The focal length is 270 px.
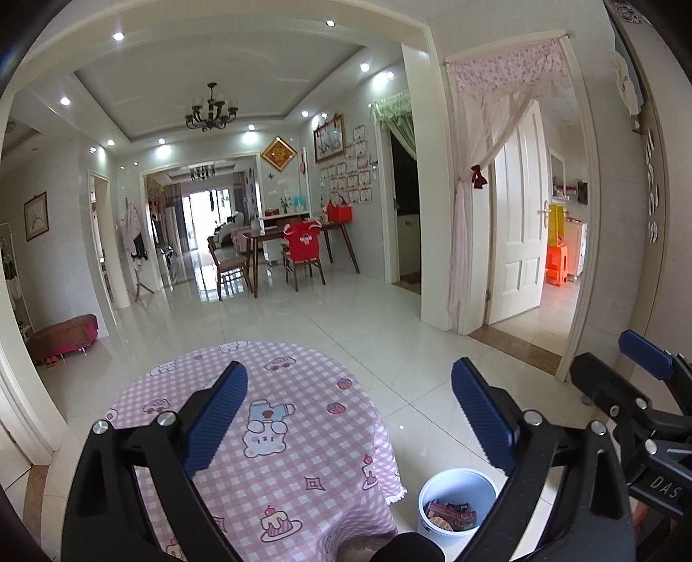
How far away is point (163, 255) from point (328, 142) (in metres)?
3.53

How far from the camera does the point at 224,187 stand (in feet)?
15.67

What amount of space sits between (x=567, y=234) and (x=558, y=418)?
2.67 m

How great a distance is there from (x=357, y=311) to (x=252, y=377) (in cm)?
193.3

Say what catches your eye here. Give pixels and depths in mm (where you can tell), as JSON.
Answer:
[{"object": "pink checked cloth", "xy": [281, 432], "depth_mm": 358}, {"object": "red low bench", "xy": [65, 335]}, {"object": "white door", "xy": [517, 216], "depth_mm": 1705}, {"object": "white bin", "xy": [459, 482], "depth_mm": 634}]

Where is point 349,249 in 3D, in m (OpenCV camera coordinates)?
(0.019, -0.519, 3.480)

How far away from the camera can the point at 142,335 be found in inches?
84.68

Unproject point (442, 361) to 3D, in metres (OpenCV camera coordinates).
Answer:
(0.602, 0.459, 1.583)

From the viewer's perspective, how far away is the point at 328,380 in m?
0.48

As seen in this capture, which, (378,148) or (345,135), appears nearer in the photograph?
(378,148)

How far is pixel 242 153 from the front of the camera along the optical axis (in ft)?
12.71

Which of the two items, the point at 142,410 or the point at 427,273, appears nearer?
the point at 142,410

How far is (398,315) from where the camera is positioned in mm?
2279

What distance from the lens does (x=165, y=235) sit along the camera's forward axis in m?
4.33

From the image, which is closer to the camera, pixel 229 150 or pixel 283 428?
pixel 283 428

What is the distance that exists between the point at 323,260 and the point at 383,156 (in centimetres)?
205.9

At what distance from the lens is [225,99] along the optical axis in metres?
2.06

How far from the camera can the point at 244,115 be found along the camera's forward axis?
3286 mm
